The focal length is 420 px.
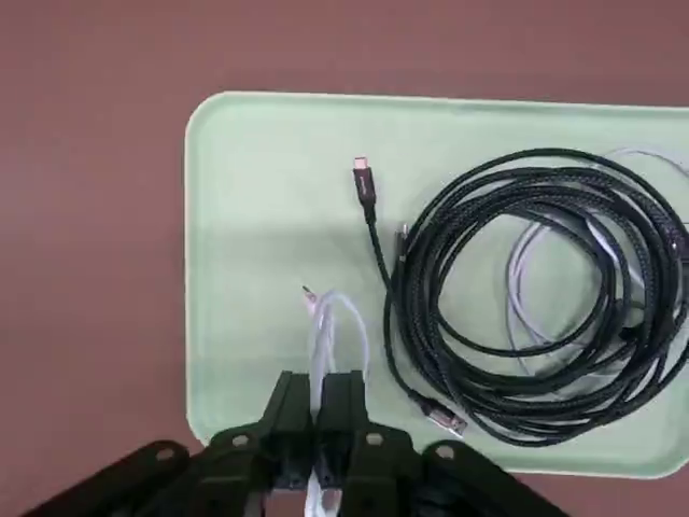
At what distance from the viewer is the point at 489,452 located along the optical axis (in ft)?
1.037

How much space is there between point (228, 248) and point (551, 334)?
24.5 cm

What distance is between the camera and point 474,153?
0.291 m

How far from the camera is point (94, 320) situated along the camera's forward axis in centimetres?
31.6

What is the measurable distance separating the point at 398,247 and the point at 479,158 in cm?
8.4

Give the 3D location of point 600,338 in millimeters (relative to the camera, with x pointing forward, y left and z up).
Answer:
(290, -177, -53)

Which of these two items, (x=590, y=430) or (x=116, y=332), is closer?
(x=590, y=430)

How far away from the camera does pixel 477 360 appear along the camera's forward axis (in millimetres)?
308

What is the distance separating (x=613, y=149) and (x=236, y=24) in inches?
10.88

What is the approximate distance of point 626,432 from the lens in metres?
0.311

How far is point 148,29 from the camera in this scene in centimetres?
28.9

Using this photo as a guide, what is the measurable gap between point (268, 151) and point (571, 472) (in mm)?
330

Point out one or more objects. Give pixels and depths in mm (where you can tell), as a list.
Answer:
- black coiled cable (537,302)
- green tray (257,214): 301 mm

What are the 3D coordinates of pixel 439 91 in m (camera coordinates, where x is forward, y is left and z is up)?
(0.288, -0.064, 0.119)

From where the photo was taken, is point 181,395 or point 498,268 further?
point 181,395

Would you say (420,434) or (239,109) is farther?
(420,434)

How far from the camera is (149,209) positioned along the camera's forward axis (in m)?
0.304

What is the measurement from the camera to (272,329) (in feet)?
1.021
